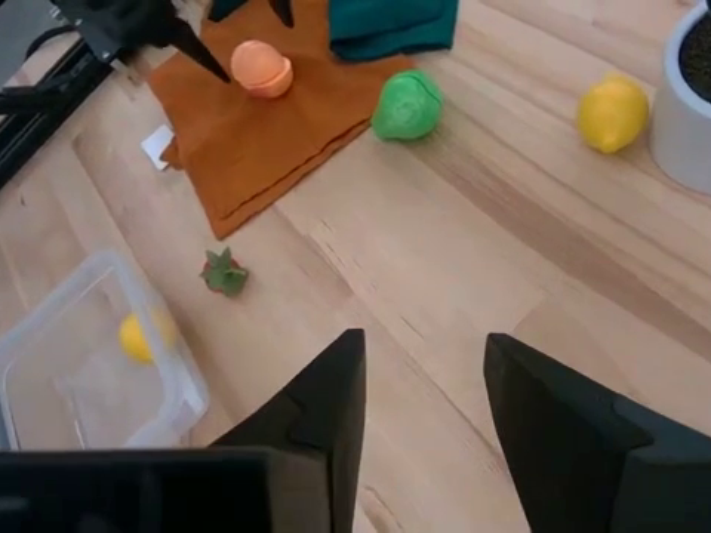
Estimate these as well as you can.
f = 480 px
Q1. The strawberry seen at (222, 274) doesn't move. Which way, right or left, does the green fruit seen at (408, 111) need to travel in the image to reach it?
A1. Left.

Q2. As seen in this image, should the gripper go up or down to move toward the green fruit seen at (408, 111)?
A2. Up.

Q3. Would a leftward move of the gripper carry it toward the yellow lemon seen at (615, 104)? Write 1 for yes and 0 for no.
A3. 0

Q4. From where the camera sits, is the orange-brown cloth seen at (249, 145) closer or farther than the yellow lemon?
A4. Farther.

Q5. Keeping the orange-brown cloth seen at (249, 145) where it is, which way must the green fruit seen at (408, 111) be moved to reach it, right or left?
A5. Left.

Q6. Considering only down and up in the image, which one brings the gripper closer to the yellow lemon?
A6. Up.

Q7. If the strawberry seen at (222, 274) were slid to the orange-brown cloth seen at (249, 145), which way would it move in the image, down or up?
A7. Up.

